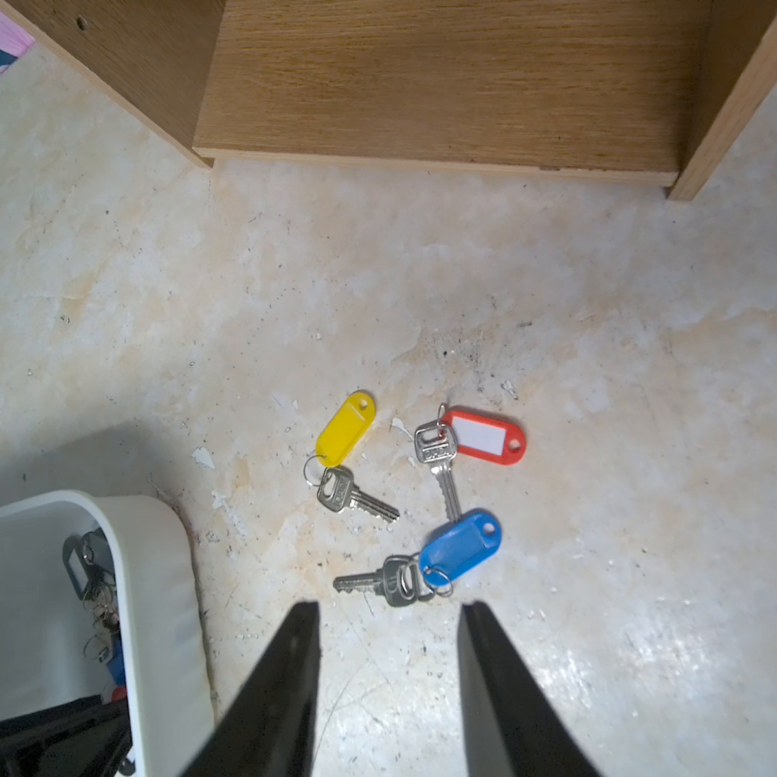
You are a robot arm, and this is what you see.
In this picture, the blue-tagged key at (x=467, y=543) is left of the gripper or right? Right, I think.
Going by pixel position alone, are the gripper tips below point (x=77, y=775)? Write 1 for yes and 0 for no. 0.
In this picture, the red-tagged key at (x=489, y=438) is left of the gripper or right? Right, I think.
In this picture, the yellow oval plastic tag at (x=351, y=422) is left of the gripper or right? Left, I think.
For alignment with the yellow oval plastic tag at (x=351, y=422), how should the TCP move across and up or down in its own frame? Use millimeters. You'd move 13 millimeters to the left and 52 millimeters down.
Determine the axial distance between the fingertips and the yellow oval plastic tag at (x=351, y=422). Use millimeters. About 164 millimeters, forward only.
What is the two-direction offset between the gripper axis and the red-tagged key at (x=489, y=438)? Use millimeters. To line the gripper up with the red-tagged key at (x=489, y=438) in its own frame, it should move 63 millimeters to the right and 45 millimeters down.
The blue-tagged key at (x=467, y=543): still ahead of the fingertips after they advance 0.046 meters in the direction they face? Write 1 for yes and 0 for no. 1
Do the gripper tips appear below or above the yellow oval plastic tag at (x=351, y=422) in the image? In the image, the gripper tips are below the yellow oval plastic tag at (x=351, y=422).
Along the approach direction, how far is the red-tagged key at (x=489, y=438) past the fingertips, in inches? The red-tagged key at (x=489, y=438) is 5.4 inches ahead.
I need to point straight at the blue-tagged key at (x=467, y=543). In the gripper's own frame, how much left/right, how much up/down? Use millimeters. Aligning the claw with the blue-tagged key at (x=467, y=543) in the gripper's own frame takes 51 millimeters to the right and 90 millimeters down.
